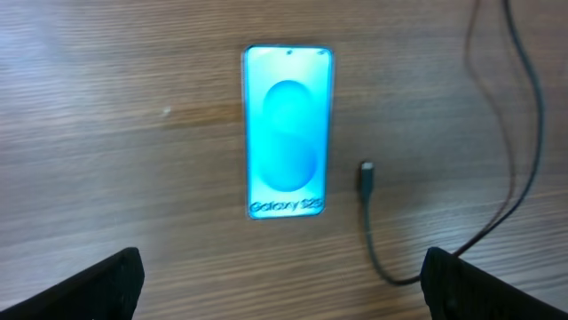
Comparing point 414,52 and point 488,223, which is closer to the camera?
point 414,52

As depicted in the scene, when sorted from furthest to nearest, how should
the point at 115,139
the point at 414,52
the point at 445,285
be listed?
the point at 414,52 > the point at 115,139 > the point at 445,285

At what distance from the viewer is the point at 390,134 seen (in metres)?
0.267

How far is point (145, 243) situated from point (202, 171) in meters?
0.084

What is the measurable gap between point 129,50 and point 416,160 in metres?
0.265

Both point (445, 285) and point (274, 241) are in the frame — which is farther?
point (274, 241)

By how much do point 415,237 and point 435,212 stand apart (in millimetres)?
34

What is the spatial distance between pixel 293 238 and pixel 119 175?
16.3cm

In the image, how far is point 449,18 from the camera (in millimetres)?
246

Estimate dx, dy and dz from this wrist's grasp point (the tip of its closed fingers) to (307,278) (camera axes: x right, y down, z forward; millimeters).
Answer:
(25, 88, 201)

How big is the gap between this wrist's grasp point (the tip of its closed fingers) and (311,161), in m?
0.160

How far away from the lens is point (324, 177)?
0.259 metres

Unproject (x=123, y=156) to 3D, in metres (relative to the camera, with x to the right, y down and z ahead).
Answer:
(-0.129, -0.004, 0.229)

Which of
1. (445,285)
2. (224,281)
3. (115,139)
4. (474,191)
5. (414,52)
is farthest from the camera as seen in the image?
(474,191)

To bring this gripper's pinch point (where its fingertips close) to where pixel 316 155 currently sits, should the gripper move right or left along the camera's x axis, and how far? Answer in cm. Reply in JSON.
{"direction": "right", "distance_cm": 2.8}

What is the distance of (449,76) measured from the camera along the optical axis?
261 millimetres

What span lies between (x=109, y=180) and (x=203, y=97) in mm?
102

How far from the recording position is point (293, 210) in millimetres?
260

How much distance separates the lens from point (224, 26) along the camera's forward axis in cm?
21.6

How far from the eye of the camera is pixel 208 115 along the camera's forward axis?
0.760 feet

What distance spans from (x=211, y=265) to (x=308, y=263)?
0.095 meters

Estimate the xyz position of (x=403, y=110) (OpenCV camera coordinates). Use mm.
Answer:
(108, -46, 262)

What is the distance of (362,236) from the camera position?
29.4 centimetres

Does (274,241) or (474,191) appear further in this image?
(474,191)

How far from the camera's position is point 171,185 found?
0.242 metres

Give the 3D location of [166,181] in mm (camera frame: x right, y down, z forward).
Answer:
(-99, 18, 241)

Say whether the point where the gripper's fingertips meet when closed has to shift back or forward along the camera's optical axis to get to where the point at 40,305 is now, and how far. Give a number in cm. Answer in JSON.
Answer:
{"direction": "back", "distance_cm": 3.7}
